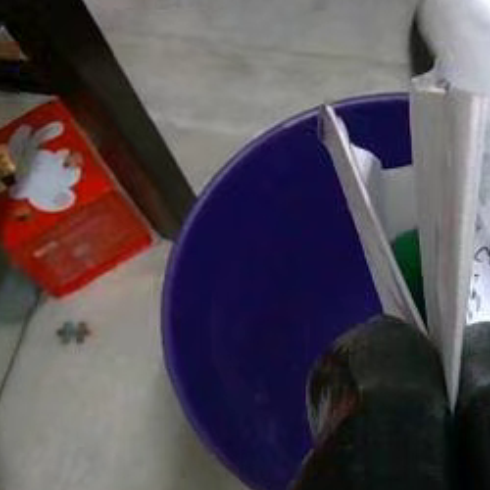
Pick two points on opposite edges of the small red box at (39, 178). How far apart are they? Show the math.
Real size ≈ 16.2 cm
Edges: (8, 126), (98, 275)
Size in pixels = √((98 − 8)² + (275 − 126)²) = 174 px
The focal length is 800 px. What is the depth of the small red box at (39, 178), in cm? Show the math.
Distance from the camera = focal length × real size / size in pixels = 800 × 16.2 / 174 = 74.5 cm
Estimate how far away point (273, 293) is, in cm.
59.4
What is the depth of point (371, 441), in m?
0.065
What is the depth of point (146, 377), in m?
0.783
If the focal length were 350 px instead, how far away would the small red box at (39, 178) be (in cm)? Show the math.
Distance from the camera = focal length × real size / size in pixels = 350 × 16.2 / 174 = 32.6 cm
